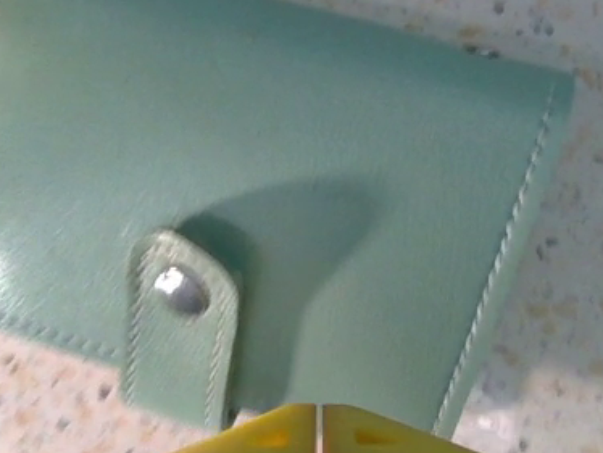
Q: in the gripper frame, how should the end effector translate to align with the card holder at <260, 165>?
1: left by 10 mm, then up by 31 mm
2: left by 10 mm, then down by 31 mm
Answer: 1: left by 10 mm, then up by 31 mm
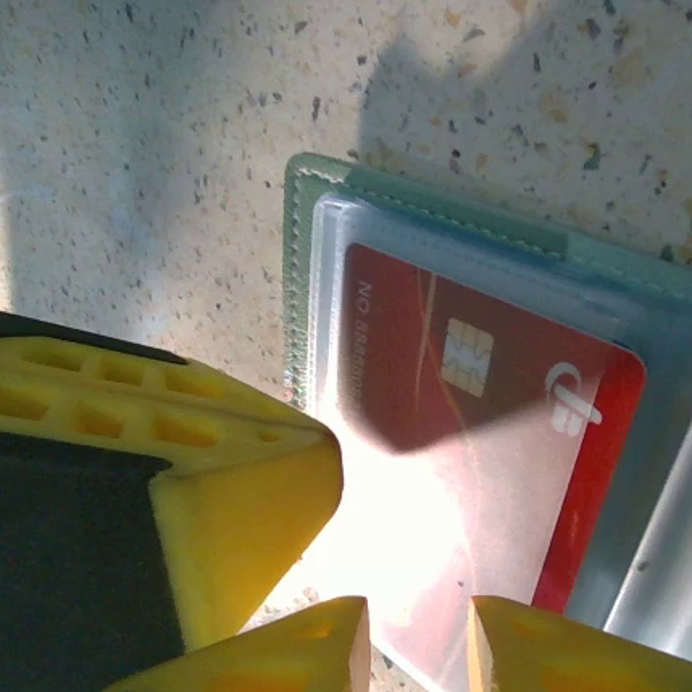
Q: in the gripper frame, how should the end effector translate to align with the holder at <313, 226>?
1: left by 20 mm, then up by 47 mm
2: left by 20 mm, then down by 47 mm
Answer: 1: left by 20 mm, then up by 47 mm
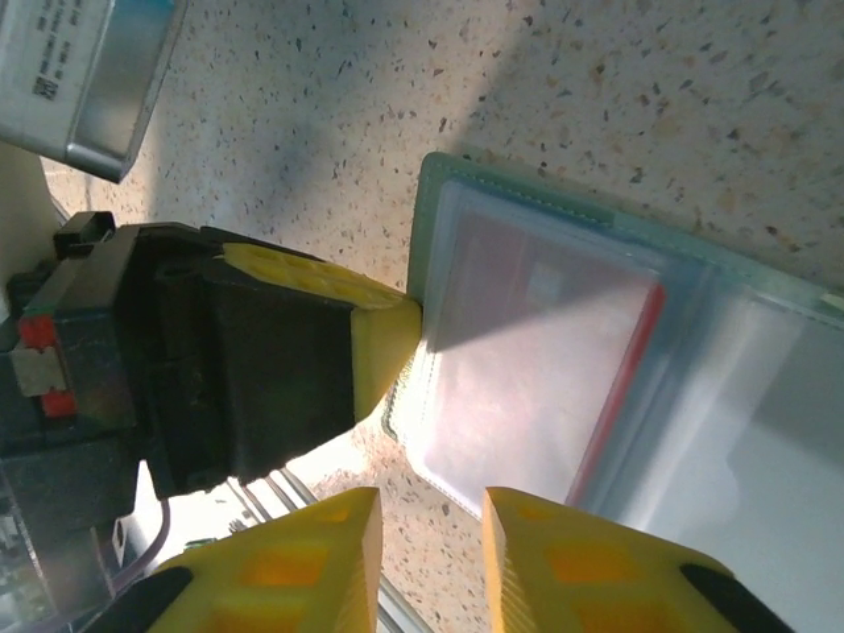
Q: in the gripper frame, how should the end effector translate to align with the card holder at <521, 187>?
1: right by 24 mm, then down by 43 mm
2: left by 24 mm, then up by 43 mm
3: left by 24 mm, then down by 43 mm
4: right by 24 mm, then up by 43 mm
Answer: 4: right by 24 mm, then up by 43 mm
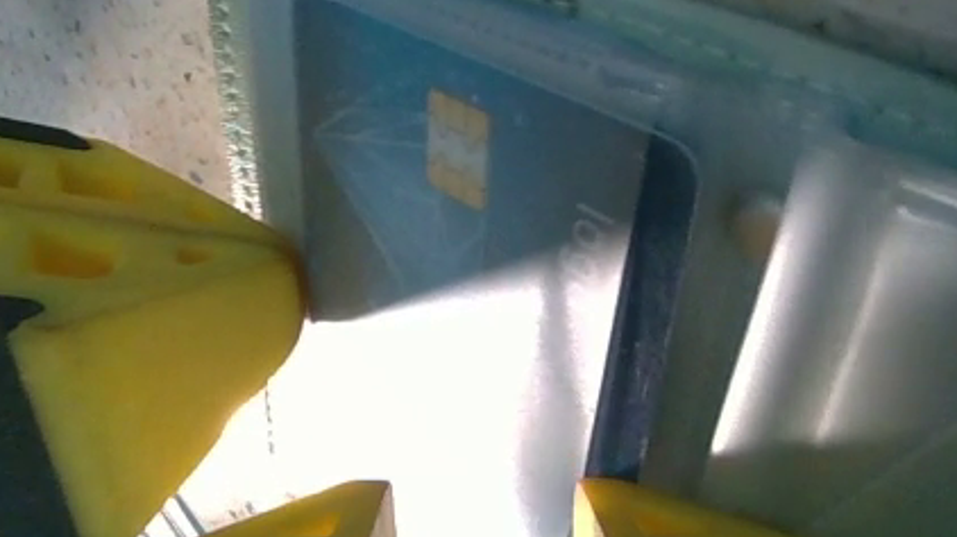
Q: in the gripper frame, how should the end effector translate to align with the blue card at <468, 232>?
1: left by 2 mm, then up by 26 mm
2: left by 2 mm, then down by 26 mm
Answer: 1: left by 2 mm, then up by 26 mm
